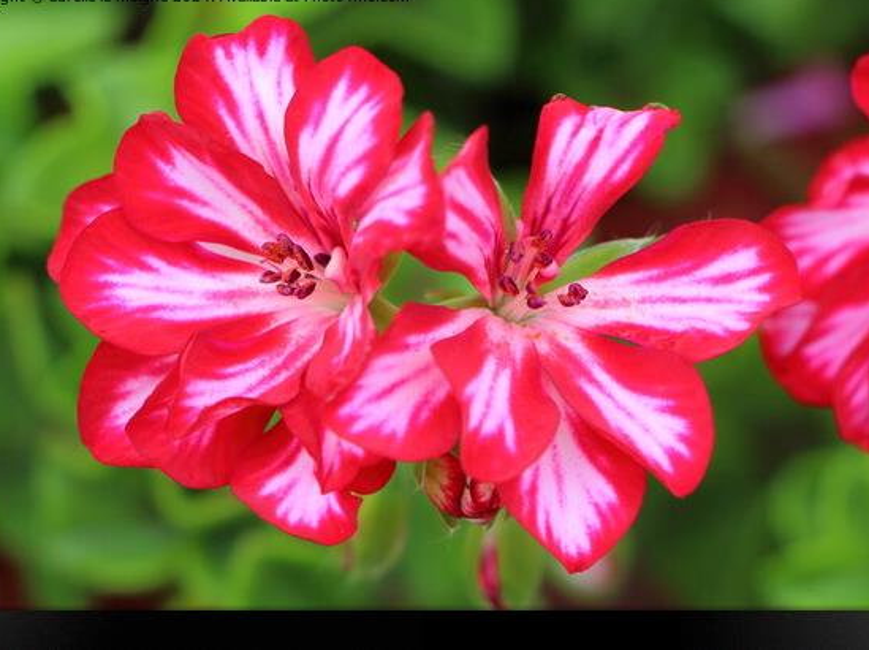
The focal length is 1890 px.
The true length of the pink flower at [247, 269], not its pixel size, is 2.5 inches.
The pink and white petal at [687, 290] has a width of 0.7 inches.
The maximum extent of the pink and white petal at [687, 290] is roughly 1.4 inches.
